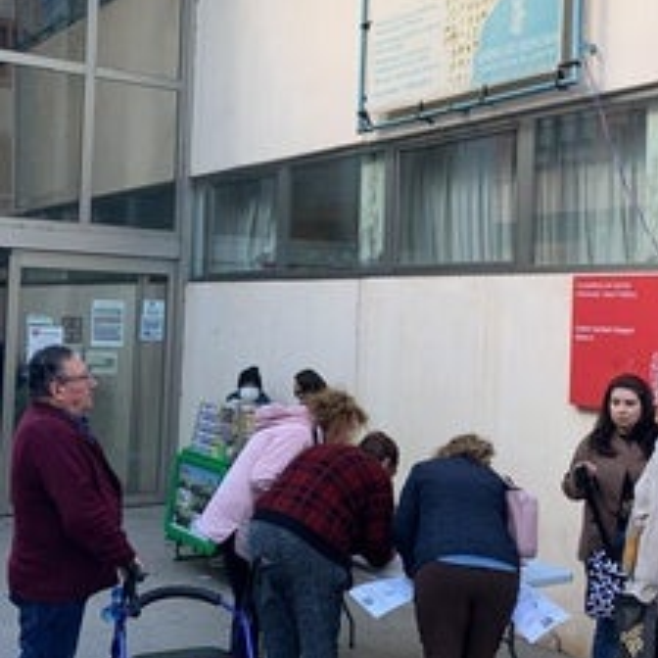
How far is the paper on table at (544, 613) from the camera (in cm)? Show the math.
Edges: (521, 582), (567, 621)
Real size ≈ 22.9 cm
Size in the image = √((567 − 521)² + (621 − 582)²) = 60 px
Focal length ≈ 1200 px
Depth = focal length × real size ÷ size in the image = 1200 × 22.9 ÷ 60 = 458.0 cm
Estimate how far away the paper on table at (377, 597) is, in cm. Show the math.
Edges: (356, 605), (411, 584)
Real size ≈ 22.4 cm
Size in the image = √((411 − 356)² + (605 − 584)²) = 59 px
Depth = focal length × real size ÷ size in the image = 1200 × 22.4 ÷ 59 = 455.6 cm
